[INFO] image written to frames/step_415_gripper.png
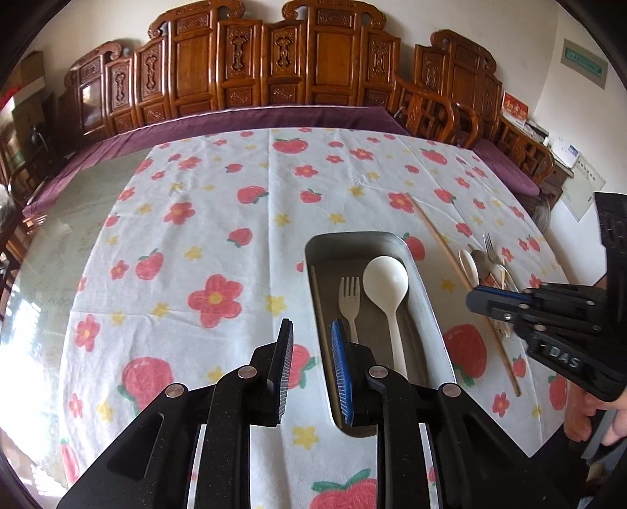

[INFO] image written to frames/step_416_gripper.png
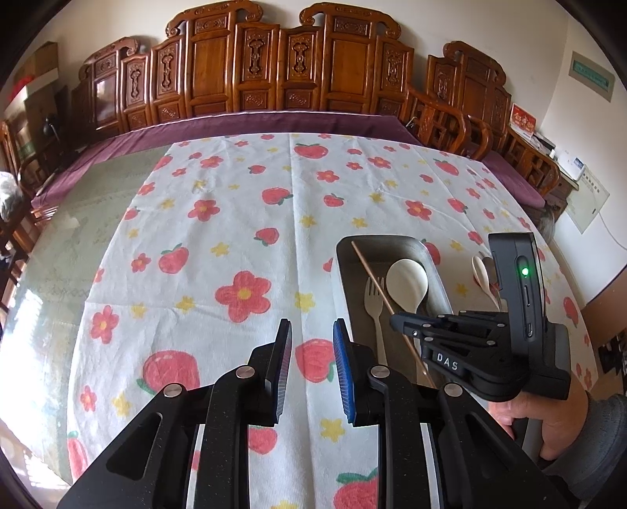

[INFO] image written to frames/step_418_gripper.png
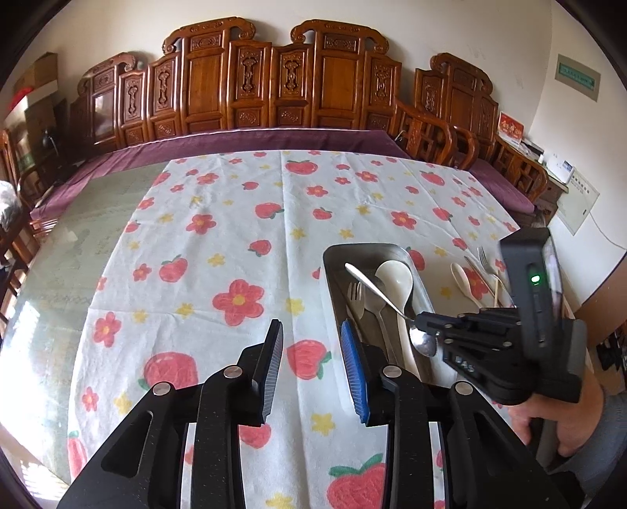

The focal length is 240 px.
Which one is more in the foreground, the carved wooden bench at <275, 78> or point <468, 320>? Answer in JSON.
{"answer": "point <468, 320>"}

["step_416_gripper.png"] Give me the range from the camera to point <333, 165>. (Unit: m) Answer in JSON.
{"answer_m": 0.486}

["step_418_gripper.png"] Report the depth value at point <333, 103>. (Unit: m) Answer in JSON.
{"answer_m": 1.061}

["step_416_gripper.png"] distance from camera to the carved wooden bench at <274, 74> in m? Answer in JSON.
{"answer_m": 0.904}

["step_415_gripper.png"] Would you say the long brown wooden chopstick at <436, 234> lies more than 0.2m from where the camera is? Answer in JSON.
{"answer": true}

